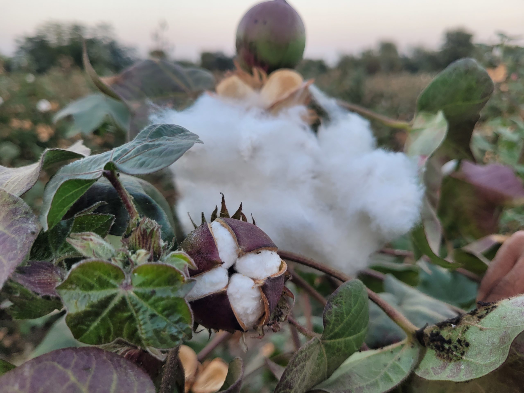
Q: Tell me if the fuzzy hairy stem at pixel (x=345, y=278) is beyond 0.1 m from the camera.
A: Yes
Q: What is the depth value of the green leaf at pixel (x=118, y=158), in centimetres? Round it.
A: 13 cm
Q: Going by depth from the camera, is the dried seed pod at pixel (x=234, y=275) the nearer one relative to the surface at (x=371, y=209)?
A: Yes
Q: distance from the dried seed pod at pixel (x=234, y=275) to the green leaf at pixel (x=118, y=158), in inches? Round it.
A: 2 in
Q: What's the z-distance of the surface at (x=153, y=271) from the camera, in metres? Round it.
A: 0.11 m
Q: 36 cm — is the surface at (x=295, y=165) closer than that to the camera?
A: Yes
